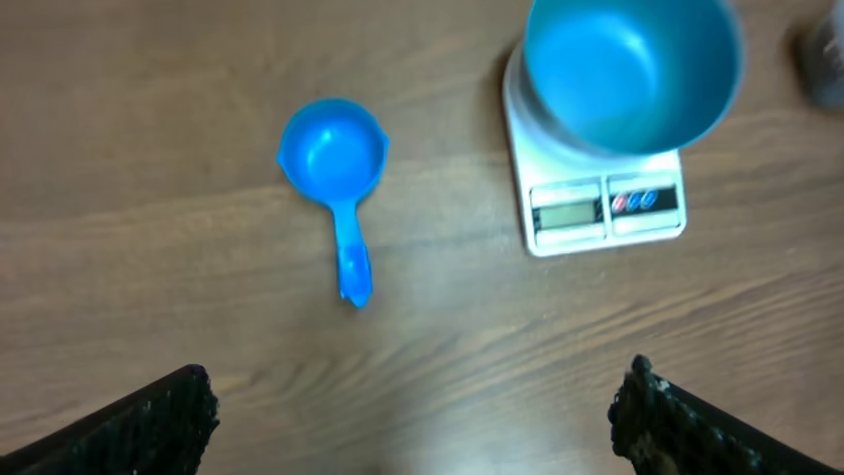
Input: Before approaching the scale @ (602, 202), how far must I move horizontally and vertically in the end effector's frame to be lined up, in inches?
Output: right by 6.5 inches, then down by 2.8 inches
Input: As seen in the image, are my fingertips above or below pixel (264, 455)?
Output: above
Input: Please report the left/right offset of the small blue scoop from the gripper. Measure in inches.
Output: left by 3.2 inches
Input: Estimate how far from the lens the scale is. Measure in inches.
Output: 15.5 inches
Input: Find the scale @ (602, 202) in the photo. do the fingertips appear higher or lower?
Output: lower
